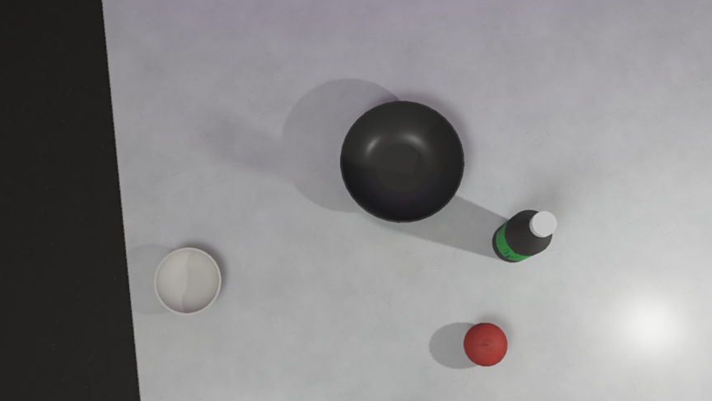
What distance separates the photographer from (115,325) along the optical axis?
6.740ft

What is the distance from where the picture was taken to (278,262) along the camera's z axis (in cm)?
124.2

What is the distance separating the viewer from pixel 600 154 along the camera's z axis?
126.0cm

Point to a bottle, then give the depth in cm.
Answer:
[523, 235], 106.9 cm

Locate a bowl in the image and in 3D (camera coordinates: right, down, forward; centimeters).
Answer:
[401, 161], at (6.9, -5.8, 125.8)

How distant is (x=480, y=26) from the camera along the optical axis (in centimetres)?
129.3

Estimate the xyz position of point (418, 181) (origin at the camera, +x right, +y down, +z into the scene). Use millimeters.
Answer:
(94, -28, 1253)

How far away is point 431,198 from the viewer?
123.3 cm

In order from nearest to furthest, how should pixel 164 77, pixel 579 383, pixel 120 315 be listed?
pixel 579 383 → pixel 164 77 → pixel 120 315

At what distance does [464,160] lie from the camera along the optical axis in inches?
47.46

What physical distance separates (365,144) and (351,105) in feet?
0.231

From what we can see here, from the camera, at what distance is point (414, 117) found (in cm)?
124.3

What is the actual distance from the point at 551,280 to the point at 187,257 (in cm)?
54.0

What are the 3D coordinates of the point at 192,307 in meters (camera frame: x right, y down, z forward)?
(-0.239, 0.156, 1.222)

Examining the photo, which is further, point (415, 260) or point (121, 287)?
point (121, 287)

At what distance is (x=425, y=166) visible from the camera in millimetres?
1257

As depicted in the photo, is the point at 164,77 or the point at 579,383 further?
the point at 164,77

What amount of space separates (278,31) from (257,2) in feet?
0.191

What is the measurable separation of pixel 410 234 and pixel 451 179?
0.103 meters
